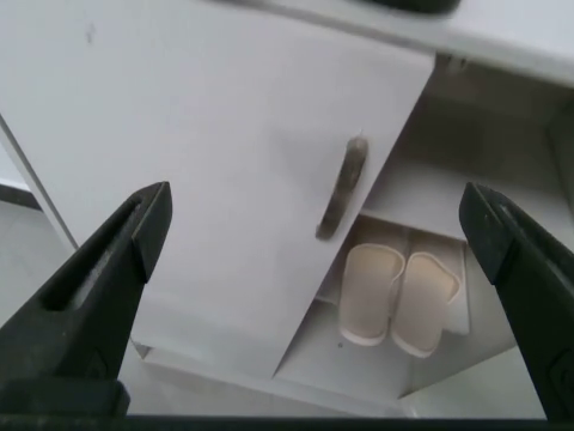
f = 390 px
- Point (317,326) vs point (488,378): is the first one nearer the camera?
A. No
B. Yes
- A
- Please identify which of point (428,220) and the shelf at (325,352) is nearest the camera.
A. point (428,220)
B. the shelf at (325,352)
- A
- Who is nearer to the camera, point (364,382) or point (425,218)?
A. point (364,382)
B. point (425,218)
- B
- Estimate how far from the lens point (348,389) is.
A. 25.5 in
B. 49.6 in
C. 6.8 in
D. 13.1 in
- A
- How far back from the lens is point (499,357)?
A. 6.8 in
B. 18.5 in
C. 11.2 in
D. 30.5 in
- B
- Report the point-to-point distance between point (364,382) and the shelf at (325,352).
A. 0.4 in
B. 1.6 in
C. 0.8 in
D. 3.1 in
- D
